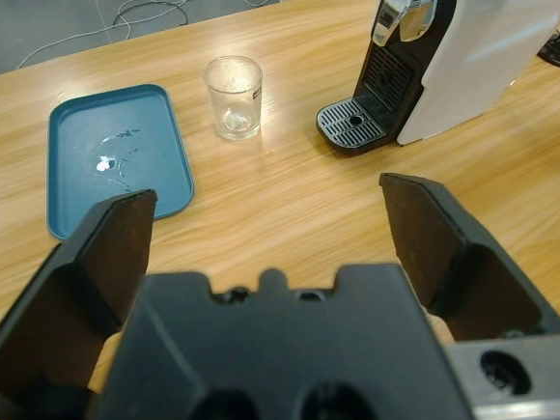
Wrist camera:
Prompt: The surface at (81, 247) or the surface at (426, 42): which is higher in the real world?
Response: The surface at (81, 247) is higher.

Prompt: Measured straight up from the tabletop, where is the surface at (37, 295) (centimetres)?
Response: Its height is 24.7 cm.

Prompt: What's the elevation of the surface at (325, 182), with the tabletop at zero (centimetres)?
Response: Its height is 0.0 cm.

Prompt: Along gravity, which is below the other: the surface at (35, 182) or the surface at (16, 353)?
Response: The surface at (35, 182) is lower.

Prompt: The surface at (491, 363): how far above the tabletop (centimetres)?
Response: Its height is 25.9 cm.

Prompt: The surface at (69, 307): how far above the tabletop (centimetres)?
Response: Its height is 23.6 cm.

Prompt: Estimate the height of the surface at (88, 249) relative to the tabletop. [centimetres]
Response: Its height is 24.0 cm.

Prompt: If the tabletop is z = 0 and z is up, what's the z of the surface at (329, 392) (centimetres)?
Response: Its height is 26.4 cm.

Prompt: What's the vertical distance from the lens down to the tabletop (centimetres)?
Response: The camera is at 31.3 cm.

